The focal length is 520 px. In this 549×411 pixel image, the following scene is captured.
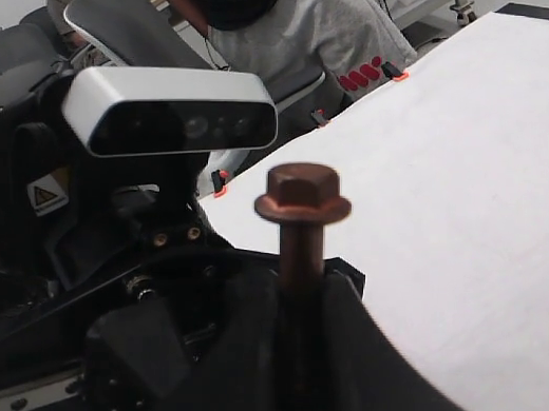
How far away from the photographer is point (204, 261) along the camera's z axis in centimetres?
17.1

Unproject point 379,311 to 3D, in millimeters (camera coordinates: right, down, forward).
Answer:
(82, 83, 408)

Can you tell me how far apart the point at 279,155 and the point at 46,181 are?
50.3 centimetres

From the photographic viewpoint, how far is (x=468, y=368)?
0.337m

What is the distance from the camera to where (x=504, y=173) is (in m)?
0.448

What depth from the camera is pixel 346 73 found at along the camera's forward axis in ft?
3.860

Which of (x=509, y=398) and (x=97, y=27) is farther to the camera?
(x=97, y=27)

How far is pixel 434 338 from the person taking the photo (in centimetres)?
36.5

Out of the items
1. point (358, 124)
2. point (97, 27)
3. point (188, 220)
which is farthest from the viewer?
point (97, 27)

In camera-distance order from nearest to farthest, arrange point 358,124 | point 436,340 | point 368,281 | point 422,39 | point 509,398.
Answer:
point 509,398, point 436,340, point 368,281, point 358,124, point 422,39

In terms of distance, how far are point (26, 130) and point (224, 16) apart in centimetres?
111.3

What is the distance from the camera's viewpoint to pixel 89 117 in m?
0.155

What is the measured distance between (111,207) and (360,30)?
1.025 meters

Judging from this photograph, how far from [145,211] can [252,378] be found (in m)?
0.115

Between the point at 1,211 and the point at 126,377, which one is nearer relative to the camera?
the point at 126,377

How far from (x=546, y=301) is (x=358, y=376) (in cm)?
30.7

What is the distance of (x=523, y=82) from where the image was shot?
53.4 cm

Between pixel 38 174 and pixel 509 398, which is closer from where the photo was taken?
pixel 38 174

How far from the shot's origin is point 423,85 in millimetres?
631

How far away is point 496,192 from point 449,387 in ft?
0.593

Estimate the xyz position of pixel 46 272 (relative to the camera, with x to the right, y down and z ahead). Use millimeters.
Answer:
(-85, 25, 201)

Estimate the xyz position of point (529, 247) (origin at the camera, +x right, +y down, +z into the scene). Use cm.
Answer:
(18.9, 3.1, 37.9)

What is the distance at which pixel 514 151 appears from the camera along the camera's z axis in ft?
1.518
